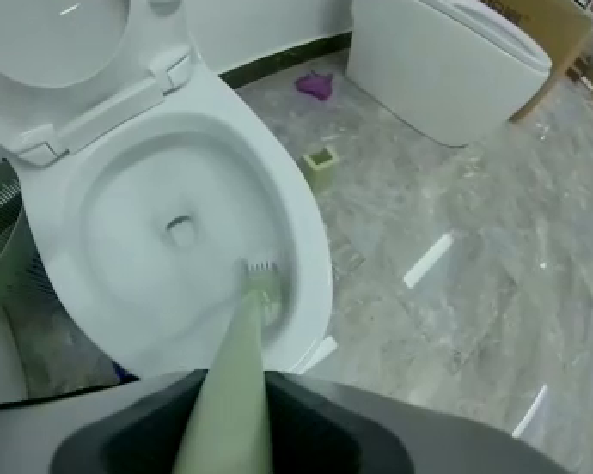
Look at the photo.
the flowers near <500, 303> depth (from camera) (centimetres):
not found
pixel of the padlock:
padlock not found
